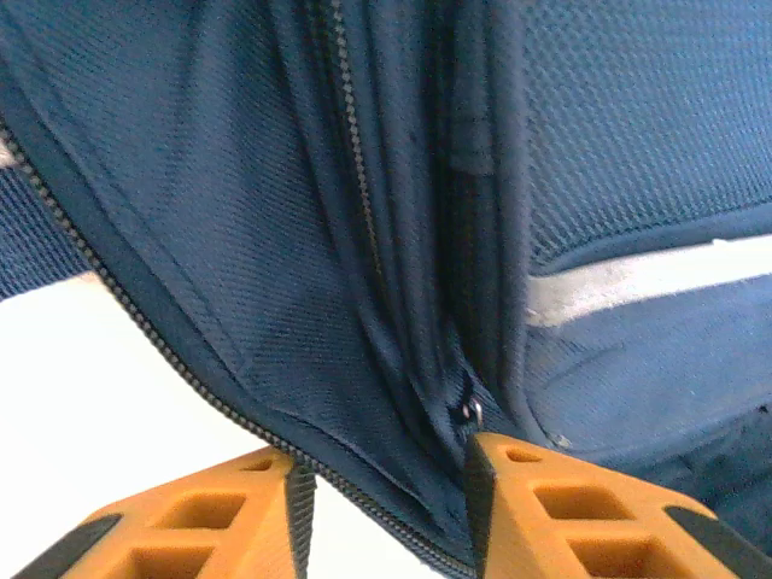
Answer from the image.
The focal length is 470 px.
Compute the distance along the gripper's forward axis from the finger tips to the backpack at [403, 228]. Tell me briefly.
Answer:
Roughly 1.3 centimeters.
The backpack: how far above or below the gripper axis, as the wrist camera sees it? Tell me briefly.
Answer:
Roughly 4.4 centimeters up.
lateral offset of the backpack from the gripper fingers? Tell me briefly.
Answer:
Close to 0.2 centimeters to the right.
